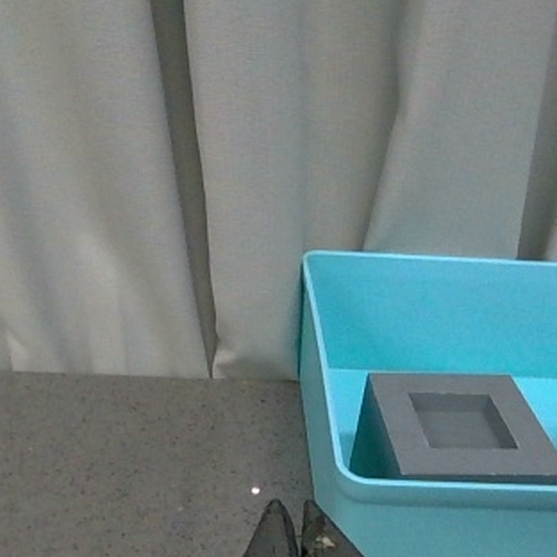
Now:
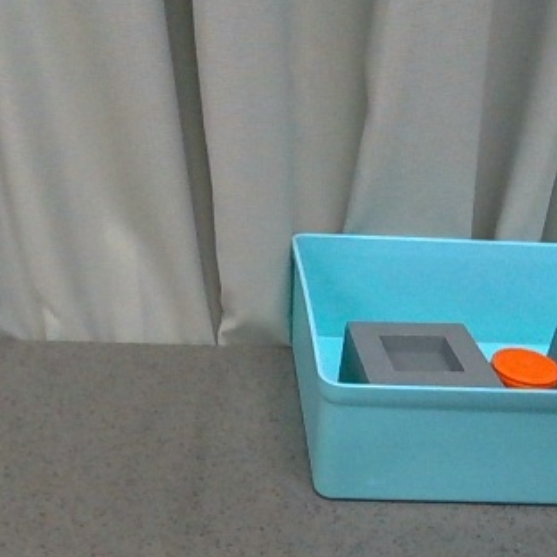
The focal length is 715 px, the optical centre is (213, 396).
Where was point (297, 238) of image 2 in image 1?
[308, 256]
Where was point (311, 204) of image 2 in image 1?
[326, 214]
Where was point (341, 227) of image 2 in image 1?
[362, 241]
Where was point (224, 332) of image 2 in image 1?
[219, 365]
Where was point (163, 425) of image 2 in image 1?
[143, 490]
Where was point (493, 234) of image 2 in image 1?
[542, 252]
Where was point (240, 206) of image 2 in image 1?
[239, 222]
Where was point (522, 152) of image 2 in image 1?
out of view
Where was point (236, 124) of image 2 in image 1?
[235, 123]
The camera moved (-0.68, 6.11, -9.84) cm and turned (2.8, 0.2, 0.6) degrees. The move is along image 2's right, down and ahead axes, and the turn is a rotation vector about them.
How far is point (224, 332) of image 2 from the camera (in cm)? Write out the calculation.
Match in image 1: (219, 365)
Lens distortion: small
With the camera's turn undone = (219, 365) rotated by (-2.8, -0.2, -0.6) degrees = (216, 400)
Disparity in y = 400 - 332 = 68 px
Pixels from centre = 400 - 396 = 4 px
Depth = (focal length * move down - pixels from centre * move ahead) / disparity = (715 * 6.11 - 4 * (-9.84)) / 68 = (4368.65 - (-39.36)) / 68 = 4408.01 / 68 = 64.8 cm
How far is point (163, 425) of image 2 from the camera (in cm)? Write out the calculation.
Match in image 1: (143, 490)
Lens distortion: small
With the camera's turn undone = (143, 490) rotated by (-2.8, -0.2, -0.6) degrees = (141, 527)
Disparity in y = 527 - 425 = 102 px
Pixels from centre = 527 - 396 = 131 px
Depth = (focal length * move down - pixels from centre * move ahead) / disparity = (715 * 6.11 - 131 * (-9.84)) / 102 = (4368.65 - (-1289.04)) / 102 = 5657.69 / 102 = 55.5 cm
